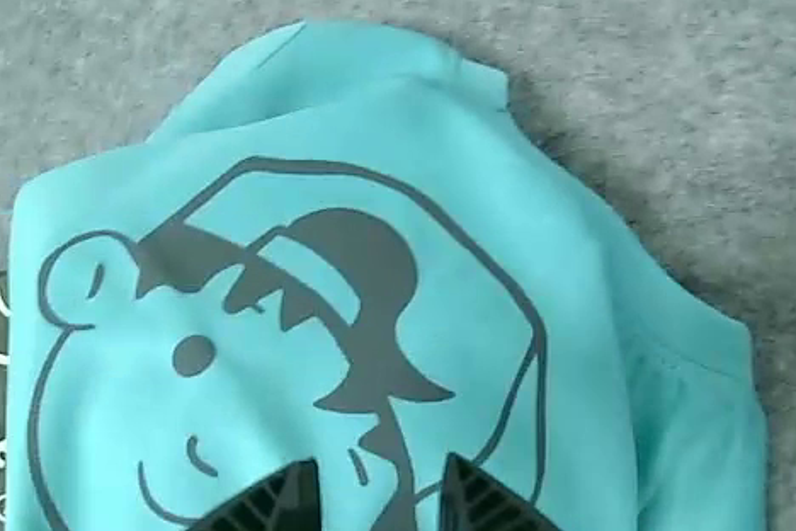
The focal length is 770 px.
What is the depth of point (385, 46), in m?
0.255
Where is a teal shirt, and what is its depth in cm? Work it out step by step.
Location: (339, 269)
Endpoints: (9, 390), (754, 390)
Apparent span = 754 - 9 = 745 px
True span ≈ 20.1 cm
Distance from the camera = focal length * true span / apparent span = 770 * 20.1 / 745 = 20.8 cm
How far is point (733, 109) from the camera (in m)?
0.262
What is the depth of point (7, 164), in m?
0.348
